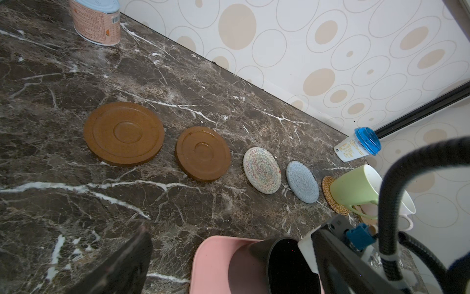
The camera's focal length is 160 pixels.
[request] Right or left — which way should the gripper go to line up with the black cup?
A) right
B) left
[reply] A)
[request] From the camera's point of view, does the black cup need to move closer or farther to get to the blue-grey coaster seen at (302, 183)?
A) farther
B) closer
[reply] A)
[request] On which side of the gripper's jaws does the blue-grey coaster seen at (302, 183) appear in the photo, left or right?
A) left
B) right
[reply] B)
